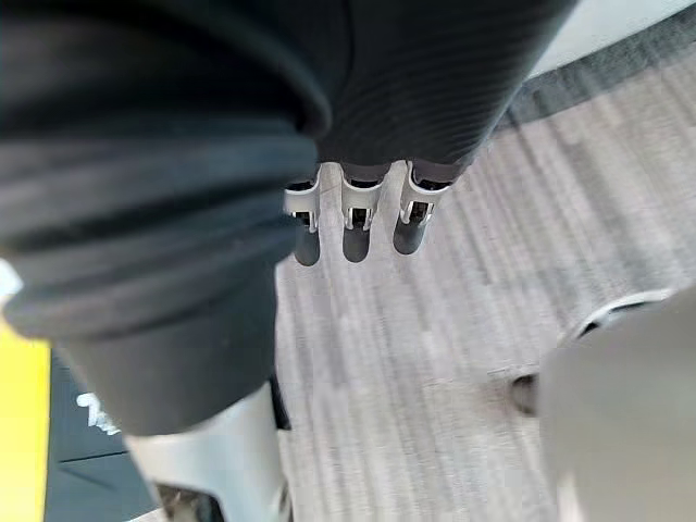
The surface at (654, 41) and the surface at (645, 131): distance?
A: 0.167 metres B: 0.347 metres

A

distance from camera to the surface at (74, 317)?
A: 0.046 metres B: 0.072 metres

A

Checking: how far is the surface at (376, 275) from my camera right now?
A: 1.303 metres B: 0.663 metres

B

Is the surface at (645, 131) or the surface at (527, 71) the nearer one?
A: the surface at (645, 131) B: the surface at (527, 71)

B

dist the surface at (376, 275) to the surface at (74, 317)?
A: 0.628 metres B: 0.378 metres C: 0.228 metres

A

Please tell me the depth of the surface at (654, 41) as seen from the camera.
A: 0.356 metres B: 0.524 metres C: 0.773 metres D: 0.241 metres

B

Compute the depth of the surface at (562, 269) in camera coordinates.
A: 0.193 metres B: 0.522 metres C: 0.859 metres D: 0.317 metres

B

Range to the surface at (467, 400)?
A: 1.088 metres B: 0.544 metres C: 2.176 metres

B

